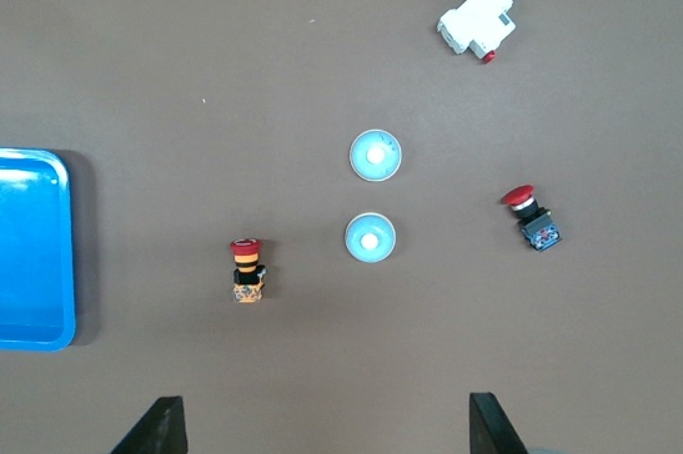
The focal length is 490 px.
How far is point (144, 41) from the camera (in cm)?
60.0
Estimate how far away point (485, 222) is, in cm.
61.5
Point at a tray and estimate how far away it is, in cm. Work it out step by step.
Position in the image: (15, 297)
Opposite edges: (16, 149), (16, 348)
Size in pixels = 348 - 149 = 199 px
Actual size ≈ 26.1 cm
Depth = focal length · actual size / size in pixels = 490 · 26.1 / 199 = 64.3 cm
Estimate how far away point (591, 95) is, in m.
0.59
